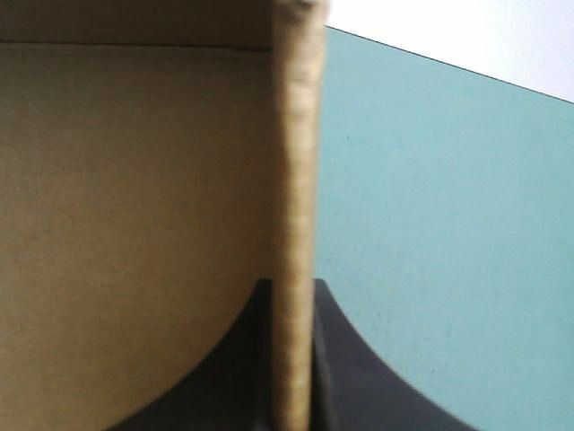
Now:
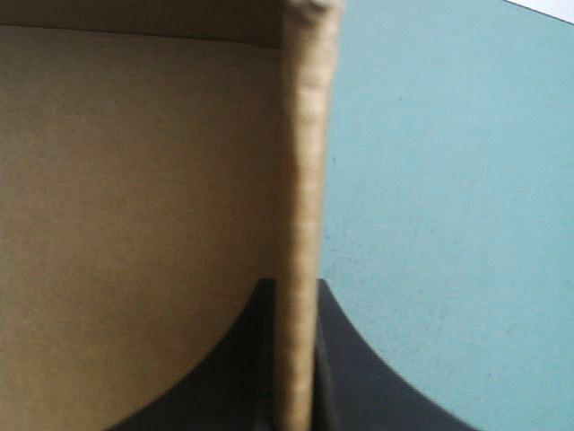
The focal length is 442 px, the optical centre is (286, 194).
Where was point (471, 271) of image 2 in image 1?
[403, 277]
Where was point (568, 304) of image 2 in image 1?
[488, 304]
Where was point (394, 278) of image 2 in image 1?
[337, 285]
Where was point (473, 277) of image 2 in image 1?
[405, 282]
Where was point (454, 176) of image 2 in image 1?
[385, 198]
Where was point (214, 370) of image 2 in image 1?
on the gripper
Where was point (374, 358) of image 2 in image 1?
on the gripper
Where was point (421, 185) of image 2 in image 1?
[358, 206]
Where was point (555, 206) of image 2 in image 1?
[471, 220]
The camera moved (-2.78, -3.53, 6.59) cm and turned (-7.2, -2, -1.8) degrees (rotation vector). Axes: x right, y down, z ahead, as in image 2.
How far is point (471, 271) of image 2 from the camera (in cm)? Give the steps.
Match in image 1: (403, 277)
Lens distortion: small
Corrected for the turn = (403, 277) rotated by (7.2, 2, 1.8) degrees = (416, 225)
Shift in x = 416 - 471 = -55 px
Pixels from centre = 416 - 286 = 130 px
Depth = (focal length · move right - pixels from centre · move ahead) / shift = (442 · (-2.78) - 130 · 6.59) / (-55) = (-1228.76 - 856.7) / (-55) = -2085.46 / (-55) = 37.9 cm
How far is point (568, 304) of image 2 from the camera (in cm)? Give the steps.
Match in image 1: (488, 304)
Lens distortion: small
Corrected for the turn = (488, 304) rotated by (7.2, 2, 1.8) degrees = (499, 254)
Shift in x = 499 - 568 = -69 px
Pixels from centre = 499 - 286 = 213 px
Depth = (focal length · move right - pixels from centre · move ahead) / shift = (442 · (-2.78) - 213 · 6.59) / (-69) = (-1228.76 - 1403.67) / (-69) = -2632.43 / (-69) = 38.2 cm
